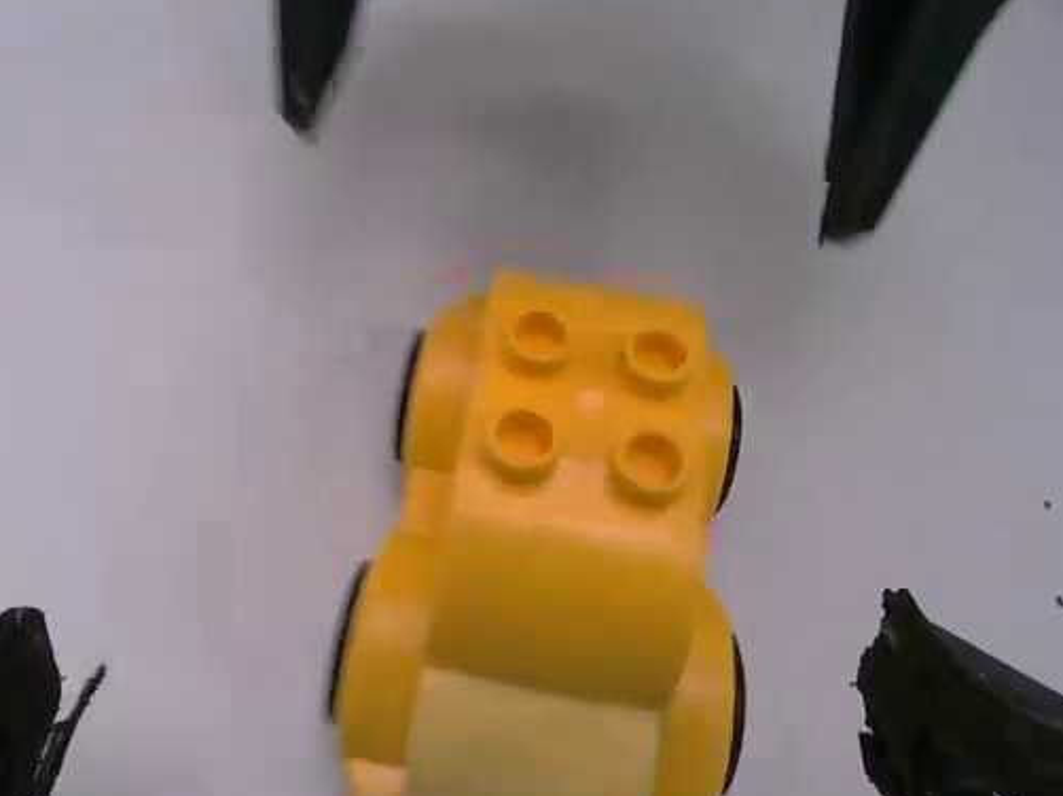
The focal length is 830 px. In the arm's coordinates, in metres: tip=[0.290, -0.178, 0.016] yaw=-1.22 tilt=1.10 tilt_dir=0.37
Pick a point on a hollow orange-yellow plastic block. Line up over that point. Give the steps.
Hollow orange-yellow plastic block: at (541, 689)
Spot straight below the gripper: (463, 709)
Offset right in the image ~ 0.011 m
Offset up in the image ~ 0.002 m
Image right, in the arm's axes = (cos(yaw), sin(yaw)) = (cos(-1.22), sin(-1.22)) = (0.344, -0.939)
Image up, in the arm's axes = (-sin(yaw), cos(yaw)) = (0.939, 0.344)
Move = offset right * image right + offset up * image up = 0.011 * (0.344, -0.939) + 0.002 * (0.939, 0.344) = (0.006, -0.010) m
Goal = tip + move = (0.290, -0.178) + (0.006, -0.010) = (0.296, -0.188) m
Length of the move = sqrt(0.006**2 + (-0.010)**2) = 0.012 m
Already lined up (within 0.02 m)? 0.012 < 0.02, so yes
